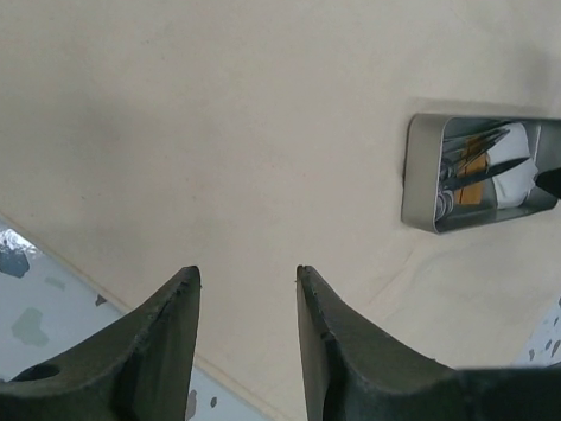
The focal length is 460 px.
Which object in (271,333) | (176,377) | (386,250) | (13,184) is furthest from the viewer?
(386,250)

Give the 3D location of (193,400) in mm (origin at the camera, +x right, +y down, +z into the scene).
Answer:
(-54, 118, 291)

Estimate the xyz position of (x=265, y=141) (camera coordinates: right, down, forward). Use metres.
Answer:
(-0.009, -0.041, 0.274)

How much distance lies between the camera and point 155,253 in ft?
0.828

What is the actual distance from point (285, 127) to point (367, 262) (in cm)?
13.0

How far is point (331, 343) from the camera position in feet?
0.281

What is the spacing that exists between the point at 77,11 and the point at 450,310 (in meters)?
0.384

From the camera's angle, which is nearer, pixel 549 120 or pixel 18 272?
pixel 18 272

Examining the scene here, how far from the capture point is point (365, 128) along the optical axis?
317 millimetres

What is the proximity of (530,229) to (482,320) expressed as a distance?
0.359 feet

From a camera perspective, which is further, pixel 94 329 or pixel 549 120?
pixel 549 120

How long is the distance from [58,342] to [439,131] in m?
0.272

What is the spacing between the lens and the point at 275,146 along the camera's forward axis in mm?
278

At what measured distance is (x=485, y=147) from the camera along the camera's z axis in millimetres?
400

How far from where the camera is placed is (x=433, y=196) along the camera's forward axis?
341 millimetres

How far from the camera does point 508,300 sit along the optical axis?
0.494 metres

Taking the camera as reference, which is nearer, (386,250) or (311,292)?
(311,292)

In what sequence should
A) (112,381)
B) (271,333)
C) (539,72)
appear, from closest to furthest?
(112,381), (271,333), (539,72)

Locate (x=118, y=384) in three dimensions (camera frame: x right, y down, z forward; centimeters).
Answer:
(-2.3, 2.5, 6.6)

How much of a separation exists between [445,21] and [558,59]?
0.178 m

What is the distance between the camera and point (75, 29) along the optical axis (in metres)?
0.203

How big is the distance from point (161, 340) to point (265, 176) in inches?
7.69

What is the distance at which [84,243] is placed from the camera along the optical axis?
0.229 meters
